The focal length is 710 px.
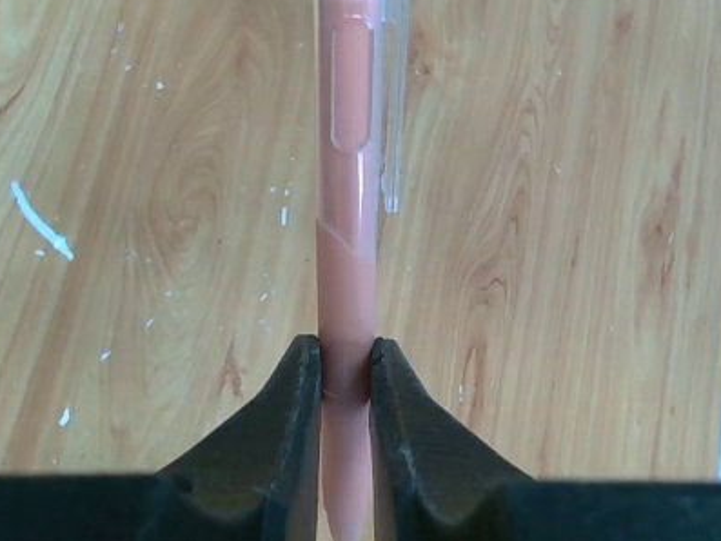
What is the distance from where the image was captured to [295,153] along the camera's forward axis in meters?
0.33

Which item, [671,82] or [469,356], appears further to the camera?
[671,82]

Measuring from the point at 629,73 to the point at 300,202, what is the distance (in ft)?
1.06

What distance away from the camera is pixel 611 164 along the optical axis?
506mm

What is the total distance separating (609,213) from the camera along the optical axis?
1.653ft

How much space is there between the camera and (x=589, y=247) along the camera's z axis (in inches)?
19.12

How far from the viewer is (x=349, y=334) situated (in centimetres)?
13.6

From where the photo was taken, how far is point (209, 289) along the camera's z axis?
297 mm

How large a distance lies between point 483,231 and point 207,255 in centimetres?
18.0

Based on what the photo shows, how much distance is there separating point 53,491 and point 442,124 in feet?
1.23

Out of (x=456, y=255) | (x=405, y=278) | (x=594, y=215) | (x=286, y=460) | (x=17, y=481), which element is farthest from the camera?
(x=594, y=215)

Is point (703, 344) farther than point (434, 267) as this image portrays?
Yes

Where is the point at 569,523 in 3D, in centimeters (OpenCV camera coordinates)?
(1.0, 1.2, 3.3)

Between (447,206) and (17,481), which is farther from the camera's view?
(447,206)

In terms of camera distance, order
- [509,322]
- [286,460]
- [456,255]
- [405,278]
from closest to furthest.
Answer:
[286,460] → [405,278] → [456,255] → [509,322]

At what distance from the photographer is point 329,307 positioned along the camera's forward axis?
135 millimetres

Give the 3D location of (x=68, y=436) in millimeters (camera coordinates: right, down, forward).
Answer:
(-107, 61, 258)

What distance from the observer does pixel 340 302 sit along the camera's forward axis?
134 mm

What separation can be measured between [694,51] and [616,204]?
0.618 ft

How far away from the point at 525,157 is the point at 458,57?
80mm

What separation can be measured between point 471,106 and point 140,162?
0.21 meters

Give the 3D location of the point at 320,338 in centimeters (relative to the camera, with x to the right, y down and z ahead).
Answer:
(-0.8, 1.3, 14.0)

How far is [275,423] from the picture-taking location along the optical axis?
9.6cm
